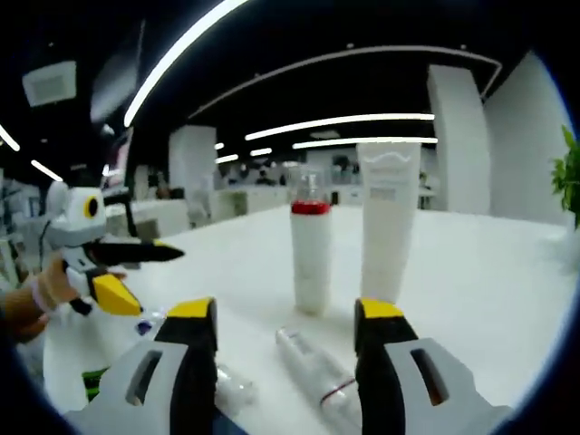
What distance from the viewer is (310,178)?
7.18 inches

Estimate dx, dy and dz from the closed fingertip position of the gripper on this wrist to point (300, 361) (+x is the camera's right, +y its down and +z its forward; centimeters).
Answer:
(-0.1, 5.0, -1.5)

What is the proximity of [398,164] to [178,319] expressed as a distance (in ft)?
0.598

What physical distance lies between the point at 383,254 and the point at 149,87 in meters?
3.349

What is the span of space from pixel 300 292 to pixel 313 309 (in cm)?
2.7

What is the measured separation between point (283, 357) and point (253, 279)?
0.164m

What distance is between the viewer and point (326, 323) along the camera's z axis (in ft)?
0.610

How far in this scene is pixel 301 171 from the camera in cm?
18.3

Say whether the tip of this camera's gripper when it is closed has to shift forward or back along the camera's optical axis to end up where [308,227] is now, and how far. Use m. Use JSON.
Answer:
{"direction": "forward", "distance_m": 0.059}

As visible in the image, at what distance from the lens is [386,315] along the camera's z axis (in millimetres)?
78

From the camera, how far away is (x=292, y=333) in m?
0.141

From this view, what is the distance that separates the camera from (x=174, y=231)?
181.0 centimetres

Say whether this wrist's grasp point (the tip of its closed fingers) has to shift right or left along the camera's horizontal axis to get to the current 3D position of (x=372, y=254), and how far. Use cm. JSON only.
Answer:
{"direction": "right", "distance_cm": 6.8}

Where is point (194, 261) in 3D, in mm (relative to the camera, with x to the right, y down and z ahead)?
(-196, 93, 370)

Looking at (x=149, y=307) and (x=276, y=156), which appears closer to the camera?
(x=149, y=307)

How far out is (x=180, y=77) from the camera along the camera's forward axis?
7.423ft

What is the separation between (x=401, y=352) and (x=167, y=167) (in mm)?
5392

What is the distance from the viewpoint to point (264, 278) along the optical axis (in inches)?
11.76

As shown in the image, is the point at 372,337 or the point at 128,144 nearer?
the point at 372,337

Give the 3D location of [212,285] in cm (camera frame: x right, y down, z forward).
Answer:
(-11.8, 10.7, 27.9)

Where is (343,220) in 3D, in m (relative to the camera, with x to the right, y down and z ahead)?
(0.201, 0.011, 0.669)

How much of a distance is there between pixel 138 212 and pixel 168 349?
202.7 cm

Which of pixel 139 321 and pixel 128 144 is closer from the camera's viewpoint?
pixel 139 321

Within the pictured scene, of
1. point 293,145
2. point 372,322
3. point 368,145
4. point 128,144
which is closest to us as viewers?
point 372,322

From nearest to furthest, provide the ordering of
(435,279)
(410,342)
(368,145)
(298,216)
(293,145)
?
(410,342) → (368,145) → (298,216) → (435,279) → (293,145)

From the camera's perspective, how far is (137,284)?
0.843ft

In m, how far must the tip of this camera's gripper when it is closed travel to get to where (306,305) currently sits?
0.093
